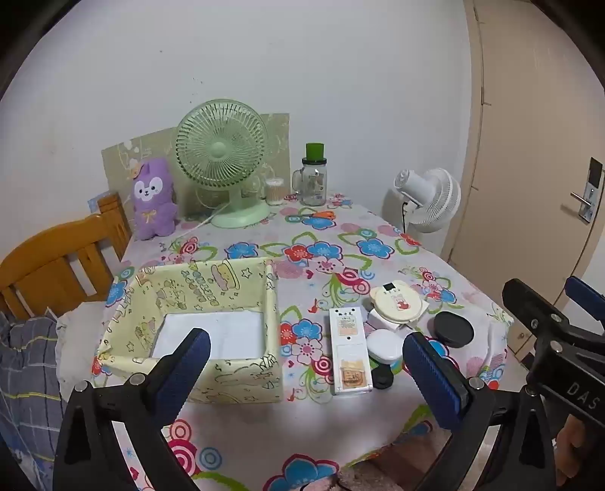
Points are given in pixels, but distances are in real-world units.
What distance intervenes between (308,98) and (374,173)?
416 millimetres

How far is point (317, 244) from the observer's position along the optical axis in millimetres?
503

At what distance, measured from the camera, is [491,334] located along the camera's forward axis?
27.7cm

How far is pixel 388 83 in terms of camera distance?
65.3 cm

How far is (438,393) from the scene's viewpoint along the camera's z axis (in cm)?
6.6

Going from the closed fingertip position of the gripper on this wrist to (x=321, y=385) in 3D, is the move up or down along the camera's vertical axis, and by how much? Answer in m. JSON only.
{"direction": "down", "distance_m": 0.110}

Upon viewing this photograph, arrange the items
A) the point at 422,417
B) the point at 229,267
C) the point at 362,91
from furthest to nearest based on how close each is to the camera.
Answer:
the point at 362,91
the point at 229,267
the point at 422,417

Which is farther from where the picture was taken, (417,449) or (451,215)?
(451,215)

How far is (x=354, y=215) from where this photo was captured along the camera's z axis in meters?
0.63

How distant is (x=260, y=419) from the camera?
21.2 centimetres

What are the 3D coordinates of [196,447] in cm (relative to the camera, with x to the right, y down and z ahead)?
(-11.8, 20.1, 17.3)

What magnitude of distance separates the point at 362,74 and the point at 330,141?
0.30 m

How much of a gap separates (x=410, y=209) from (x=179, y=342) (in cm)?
88.8

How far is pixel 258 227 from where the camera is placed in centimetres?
57.2

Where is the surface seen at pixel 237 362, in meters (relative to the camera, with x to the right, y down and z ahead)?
(-0.055, 0.080, 0.172)

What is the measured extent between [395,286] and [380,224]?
0.957ft

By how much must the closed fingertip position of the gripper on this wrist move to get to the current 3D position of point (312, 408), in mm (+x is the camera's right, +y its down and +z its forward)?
(9, 128, 94)

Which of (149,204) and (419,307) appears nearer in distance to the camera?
(419,307)

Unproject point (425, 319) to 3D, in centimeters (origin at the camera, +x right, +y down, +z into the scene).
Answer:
(19.2, 8.8, 32.5)

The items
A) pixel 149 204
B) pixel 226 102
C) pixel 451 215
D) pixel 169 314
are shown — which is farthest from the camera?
pixel 451 215

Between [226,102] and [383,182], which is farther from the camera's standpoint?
[383,182]

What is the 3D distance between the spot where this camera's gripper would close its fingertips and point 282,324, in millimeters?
207

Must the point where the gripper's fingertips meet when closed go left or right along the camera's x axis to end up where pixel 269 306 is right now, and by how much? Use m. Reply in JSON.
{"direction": "left", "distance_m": 0.035}

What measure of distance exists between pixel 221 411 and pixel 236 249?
1.115 feet

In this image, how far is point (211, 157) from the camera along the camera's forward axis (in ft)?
1.39

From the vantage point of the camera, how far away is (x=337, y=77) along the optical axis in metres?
0.59

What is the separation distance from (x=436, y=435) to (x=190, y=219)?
2.444 feet
